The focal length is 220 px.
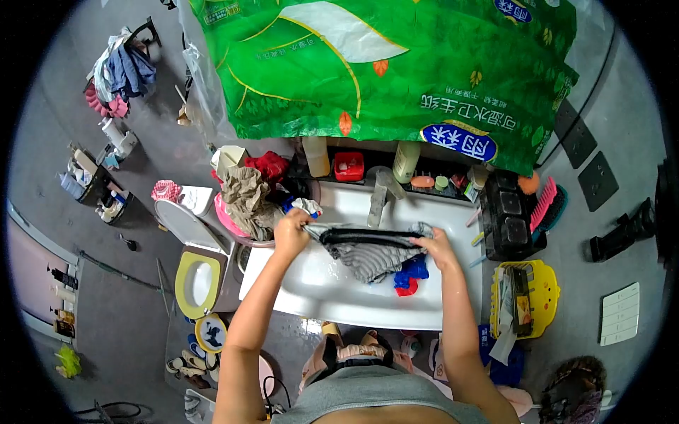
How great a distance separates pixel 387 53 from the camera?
0.855 feet

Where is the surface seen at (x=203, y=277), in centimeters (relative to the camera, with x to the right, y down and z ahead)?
(-92.2, 43.3, 122.7)

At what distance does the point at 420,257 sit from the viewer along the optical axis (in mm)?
759

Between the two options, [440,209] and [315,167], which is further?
[440,209]

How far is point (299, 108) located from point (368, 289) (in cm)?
62.2

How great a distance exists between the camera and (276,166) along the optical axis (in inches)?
25.56

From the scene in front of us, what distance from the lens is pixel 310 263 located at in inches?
32.04

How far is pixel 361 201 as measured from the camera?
0.826 metres

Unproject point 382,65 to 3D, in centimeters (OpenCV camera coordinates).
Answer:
(6.8, -23.4, 28.1)

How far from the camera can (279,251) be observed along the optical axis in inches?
16.49

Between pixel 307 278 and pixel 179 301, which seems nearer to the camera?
pixel 307 278

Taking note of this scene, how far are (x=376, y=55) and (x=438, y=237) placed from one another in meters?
0.386

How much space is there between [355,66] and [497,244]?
47.5 cm

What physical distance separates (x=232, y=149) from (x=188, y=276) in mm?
872

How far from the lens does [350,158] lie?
68.6cm

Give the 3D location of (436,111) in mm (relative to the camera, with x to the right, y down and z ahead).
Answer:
(176, -187, 338)

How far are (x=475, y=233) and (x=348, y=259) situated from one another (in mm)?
512

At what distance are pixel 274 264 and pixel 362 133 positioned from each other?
311mm

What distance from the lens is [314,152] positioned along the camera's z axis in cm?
58.2

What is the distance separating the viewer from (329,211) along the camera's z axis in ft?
2.703

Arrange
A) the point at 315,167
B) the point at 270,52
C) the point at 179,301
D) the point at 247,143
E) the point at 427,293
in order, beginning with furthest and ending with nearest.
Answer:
the point at 179,301, the point at 247,143, the point at 427,293, the point at 315,167, the point at 270,52

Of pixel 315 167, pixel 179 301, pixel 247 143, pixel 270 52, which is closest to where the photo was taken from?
pixel 270 52

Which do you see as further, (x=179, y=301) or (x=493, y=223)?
(x=179, y=301)
